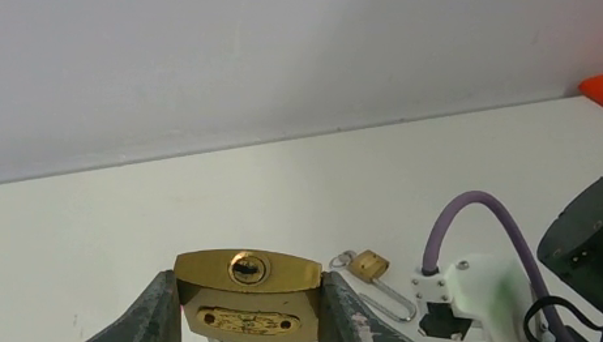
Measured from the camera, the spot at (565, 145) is 74.2 cm away.
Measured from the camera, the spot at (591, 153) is 72.7 cm away.
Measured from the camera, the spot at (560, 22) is 80.3 cm away.
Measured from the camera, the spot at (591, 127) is 78.0 cm away.
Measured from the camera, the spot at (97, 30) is 61.8 cm away.
